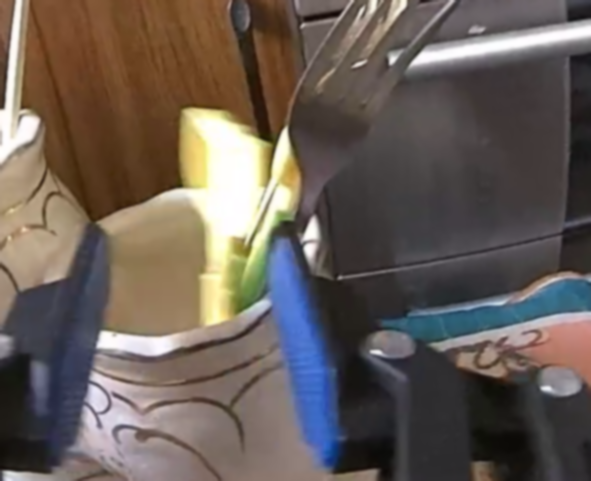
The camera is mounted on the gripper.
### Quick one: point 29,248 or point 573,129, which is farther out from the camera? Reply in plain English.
It would be point 573,129.

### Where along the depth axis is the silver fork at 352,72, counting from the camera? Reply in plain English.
Looks like 0.139 m.

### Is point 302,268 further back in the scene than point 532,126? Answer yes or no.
No

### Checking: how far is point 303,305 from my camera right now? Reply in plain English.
Somewhere near 0.098 m.

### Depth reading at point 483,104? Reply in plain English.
Estimated at 0.391 m.

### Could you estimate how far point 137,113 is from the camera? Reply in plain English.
The depth is 0.392 m.

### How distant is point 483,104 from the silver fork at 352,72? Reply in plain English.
approx 0.286 m

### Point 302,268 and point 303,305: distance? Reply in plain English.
Best guess: 0.012 m.

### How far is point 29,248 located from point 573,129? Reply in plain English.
About 0.398 m, straight-line.

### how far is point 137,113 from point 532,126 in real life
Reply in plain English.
Just about 0.299 m.

